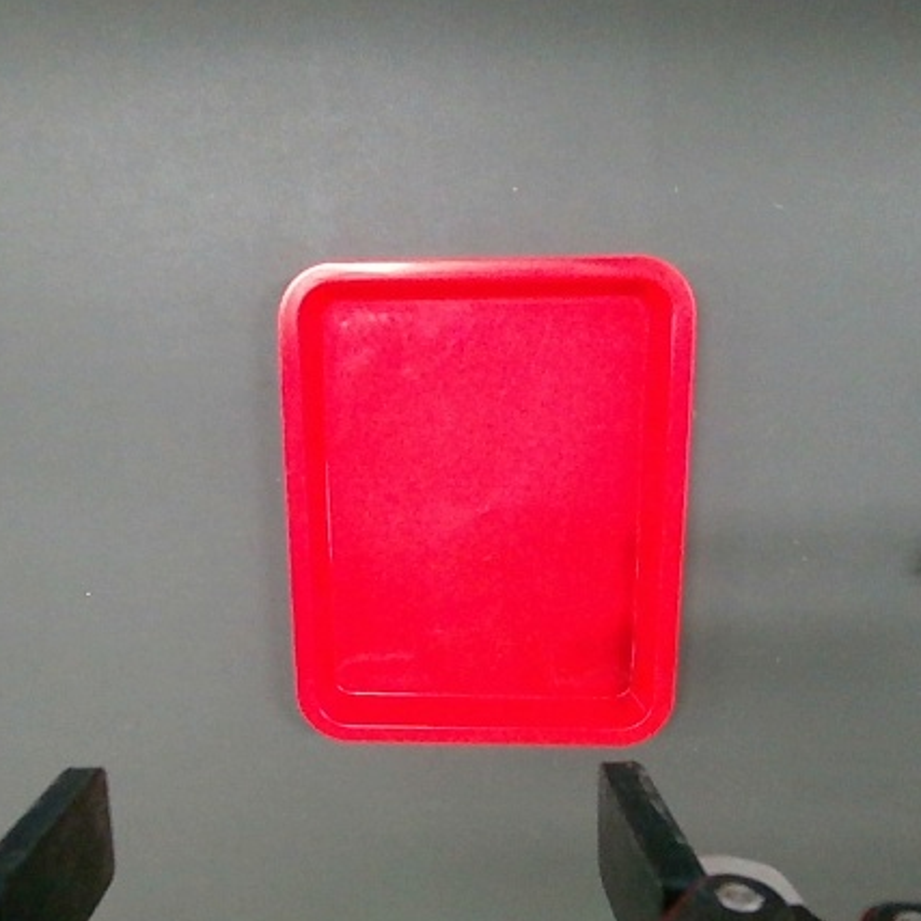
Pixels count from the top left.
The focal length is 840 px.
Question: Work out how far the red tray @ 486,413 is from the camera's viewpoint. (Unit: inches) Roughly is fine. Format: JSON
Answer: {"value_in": 22}

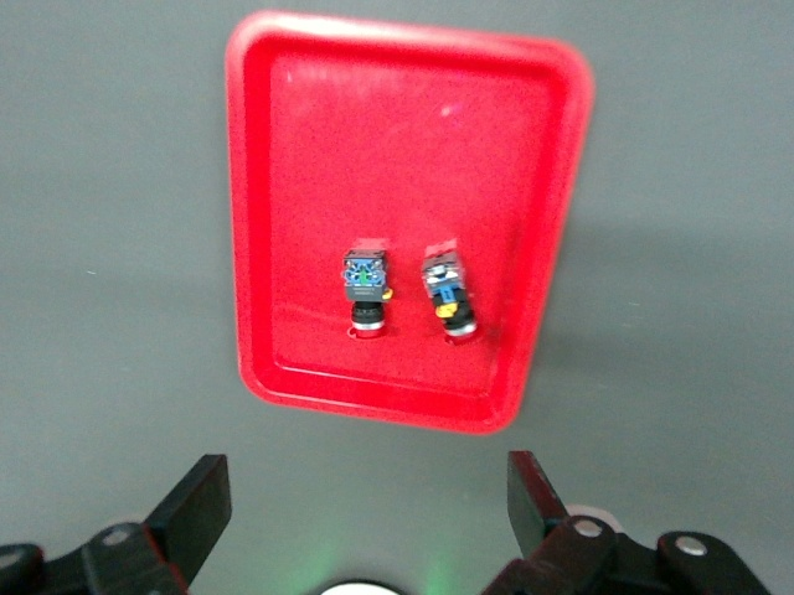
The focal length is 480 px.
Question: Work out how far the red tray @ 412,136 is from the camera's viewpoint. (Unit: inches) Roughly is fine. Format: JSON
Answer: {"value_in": 15}

